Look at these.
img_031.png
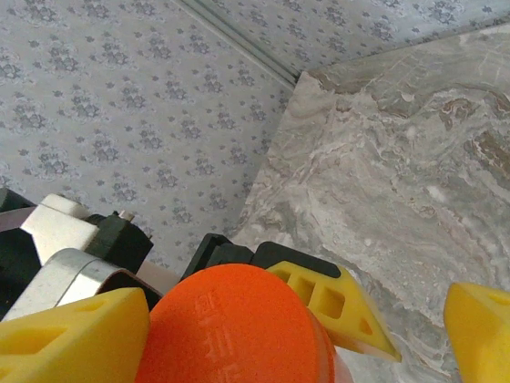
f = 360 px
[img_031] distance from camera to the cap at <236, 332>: 8.5cm
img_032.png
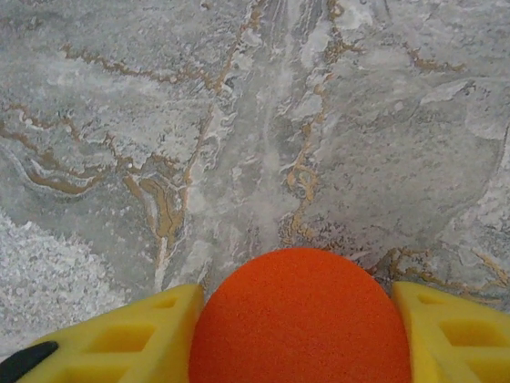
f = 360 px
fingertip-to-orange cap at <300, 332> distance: 1.7cm
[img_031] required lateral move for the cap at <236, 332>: Left
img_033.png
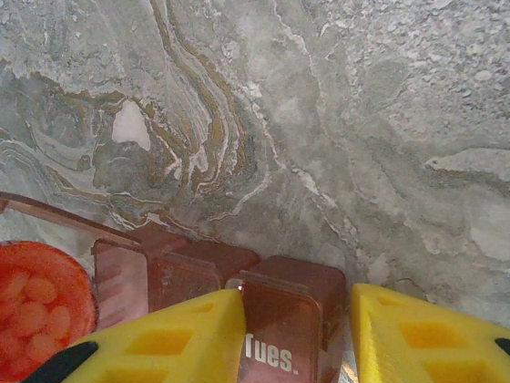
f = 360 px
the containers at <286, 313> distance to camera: 8.9cm
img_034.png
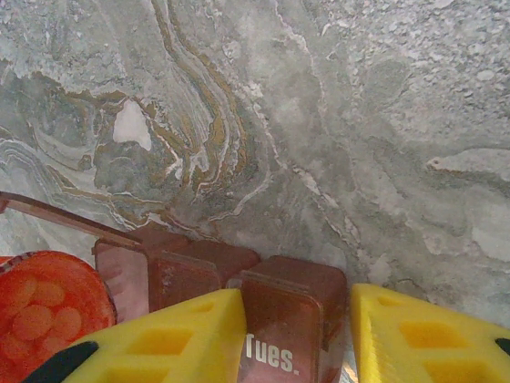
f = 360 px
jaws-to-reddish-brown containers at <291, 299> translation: Left: 0.1cm, up: 0.5cm and back: 0.4cm
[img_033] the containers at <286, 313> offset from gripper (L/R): Left: 0.3cm
